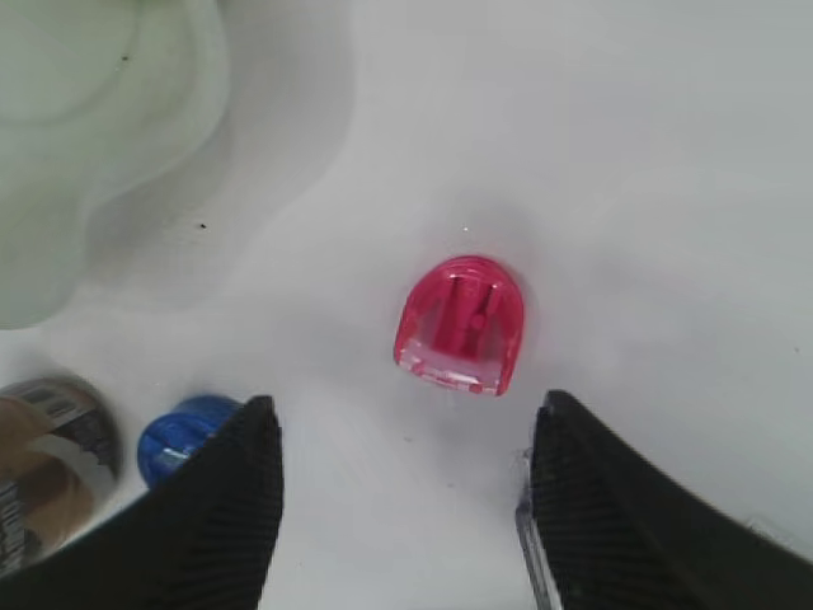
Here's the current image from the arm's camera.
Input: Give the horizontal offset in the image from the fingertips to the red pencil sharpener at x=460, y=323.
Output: 0.02 m to the right
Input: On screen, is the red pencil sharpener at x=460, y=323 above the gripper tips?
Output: yes
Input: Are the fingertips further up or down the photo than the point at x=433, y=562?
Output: up
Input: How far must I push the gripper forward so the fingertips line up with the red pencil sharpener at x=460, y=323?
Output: 0.06 m
